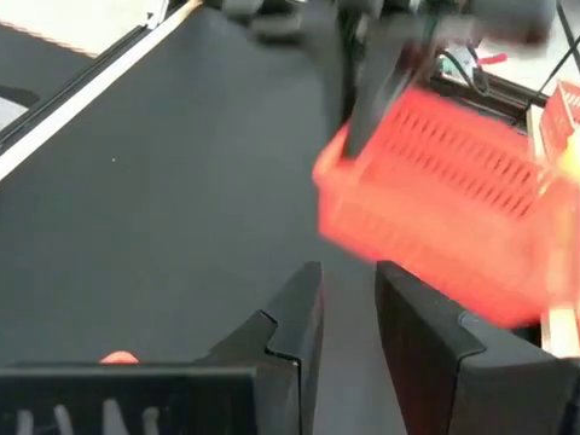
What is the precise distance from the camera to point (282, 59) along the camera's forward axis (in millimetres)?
548

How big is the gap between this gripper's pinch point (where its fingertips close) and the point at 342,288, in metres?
0.244

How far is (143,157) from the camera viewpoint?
1.304ft

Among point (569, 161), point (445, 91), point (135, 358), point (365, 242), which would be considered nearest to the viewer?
point (365, 242)

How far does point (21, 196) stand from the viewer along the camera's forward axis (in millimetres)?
348

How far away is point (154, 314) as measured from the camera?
306 mm

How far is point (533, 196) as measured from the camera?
0.822 feet

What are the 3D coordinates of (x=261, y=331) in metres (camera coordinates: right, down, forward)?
(-0.005, 0.019, 0.068)

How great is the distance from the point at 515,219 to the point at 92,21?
543 millimetres

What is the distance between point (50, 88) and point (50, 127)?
6.2 centimetres

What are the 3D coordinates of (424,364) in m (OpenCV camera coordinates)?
(0.026, 0.028, 0.073)

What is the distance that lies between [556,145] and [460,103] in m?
0.174

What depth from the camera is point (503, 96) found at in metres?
0.570

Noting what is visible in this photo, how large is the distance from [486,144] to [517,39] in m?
0.094

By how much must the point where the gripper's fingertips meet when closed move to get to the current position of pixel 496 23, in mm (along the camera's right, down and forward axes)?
(74, -107, 64)

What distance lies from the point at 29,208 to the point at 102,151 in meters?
0.083

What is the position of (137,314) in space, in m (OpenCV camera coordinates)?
(-0.113, 0.072, 0.304)

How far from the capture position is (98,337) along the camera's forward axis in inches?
11.40

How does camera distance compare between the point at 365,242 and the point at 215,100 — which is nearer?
the point at 365,242

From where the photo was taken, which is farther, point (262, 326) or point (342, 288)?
point (342, 288)

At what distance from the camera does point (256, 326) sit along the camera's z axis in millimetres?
70

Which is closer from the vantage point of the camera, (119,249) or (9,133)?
(119,249)

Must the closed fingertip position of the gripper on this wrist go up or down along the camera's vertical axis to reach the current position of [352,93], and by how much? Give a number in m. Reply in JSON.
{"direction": "up", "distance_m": 0.088}

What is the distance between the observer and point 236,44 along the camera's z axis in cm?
54.9

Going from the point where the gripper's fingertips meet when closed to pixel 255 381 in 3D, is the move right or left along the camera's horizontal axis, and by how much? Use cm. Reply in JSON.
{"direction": "left", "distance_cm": 2.2}

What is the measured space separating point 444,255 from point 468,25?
112 mm

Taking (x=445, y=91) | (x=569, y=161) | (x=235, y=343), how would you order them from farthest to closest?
(x=445, y=91)
(x=569, y=161)
(x=235, y=343)
